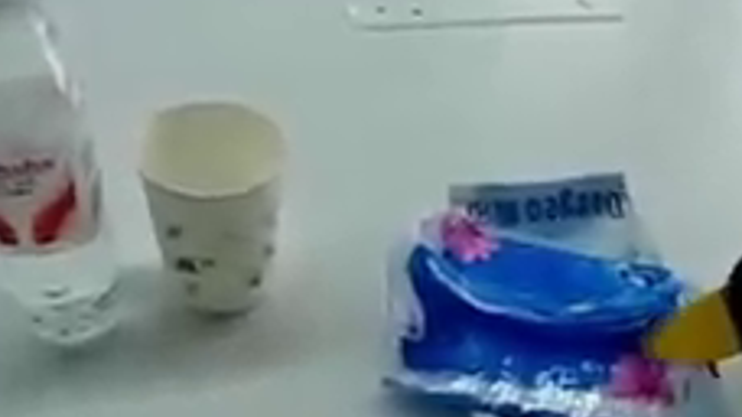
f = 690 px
- the paper cup width: 5cm
- real length of the paper cup: 10cm
